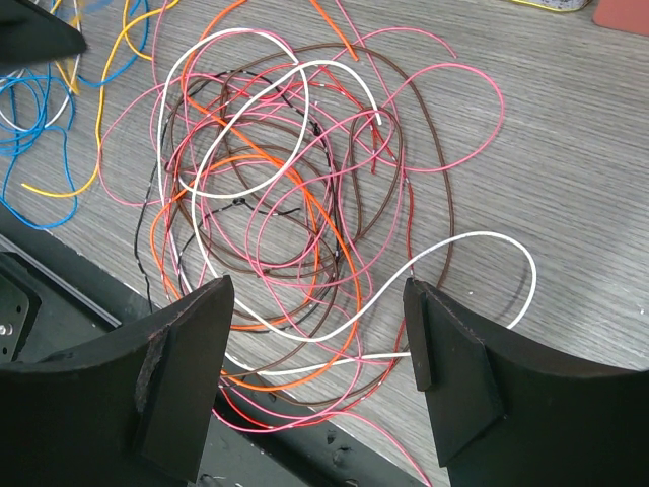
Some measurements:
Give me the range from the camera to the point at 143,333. 3.5 in
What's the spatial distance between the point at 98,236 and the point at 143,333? 10.2 in
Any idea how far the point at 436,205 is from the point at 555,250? 2.5 in
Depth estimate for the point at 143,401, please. 3.1 in
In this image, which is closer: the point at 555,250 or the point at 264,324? the point at 555,250
